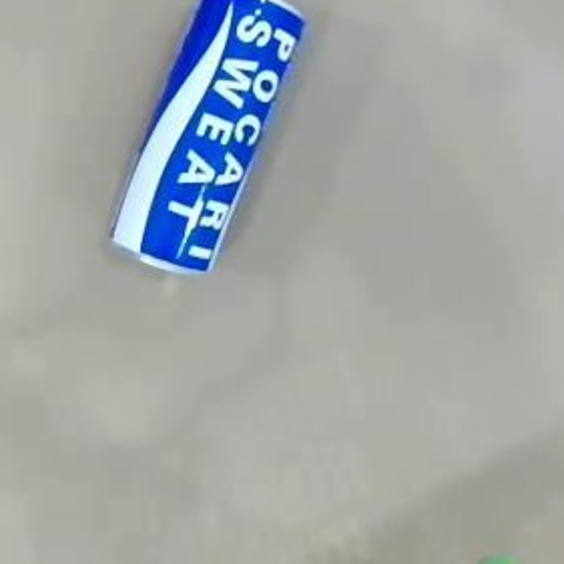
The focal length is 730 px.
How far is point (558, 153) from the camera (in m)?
0.34
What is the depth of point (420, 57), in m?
0.33
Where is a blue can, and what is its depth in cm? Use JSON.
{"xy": [221, 89], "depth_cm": 30.0}
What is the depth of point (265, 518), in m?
0.41
